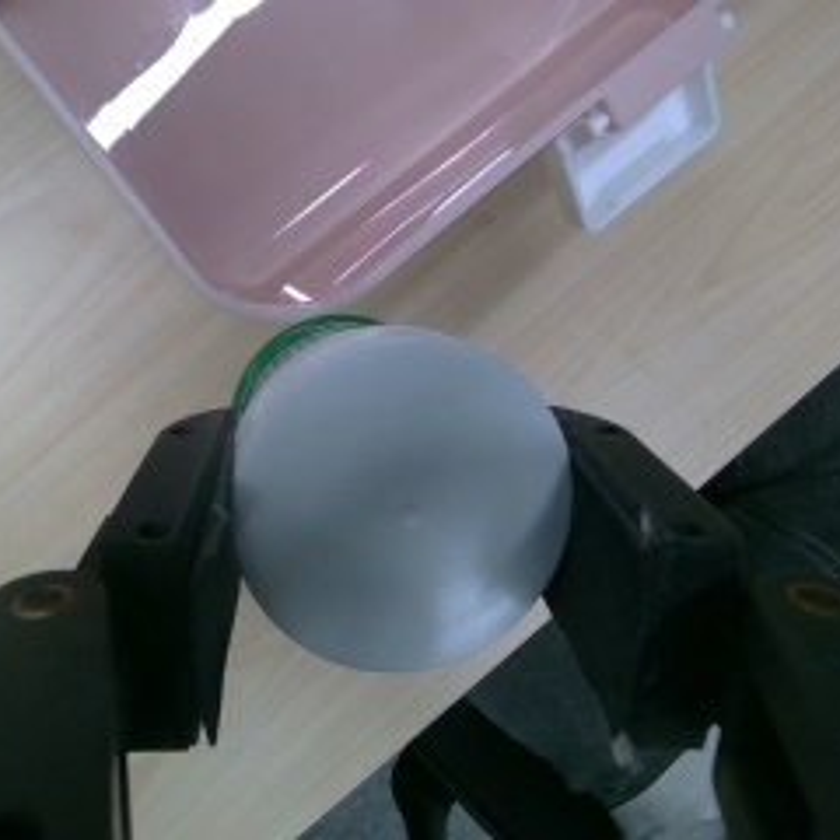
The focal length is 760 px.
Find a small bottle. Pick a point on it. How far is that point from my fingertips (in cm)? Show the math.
Where the fingertips would meet: at (380, 470), depth: about 11.4 cm
Small bottle: at (400, 456), depth: about 8.7 cm
Ahead = object depth - fingertip depth = 8.7 - 11.4 = -2.7 cm
Right of the fingertips: about 0.0 cm
Down from the fingertips: about -0.3 cm
Straight-line distance = sqrt(ahead^2 + right^2 + down^2) = sqrt((-2.7)^2 + 0.0^2 + (-0.3)^2) = 2.7 cm
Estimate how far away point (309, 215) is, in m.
0.28
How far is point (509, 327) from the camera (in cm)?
30.0
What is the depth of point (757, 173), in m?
0.31
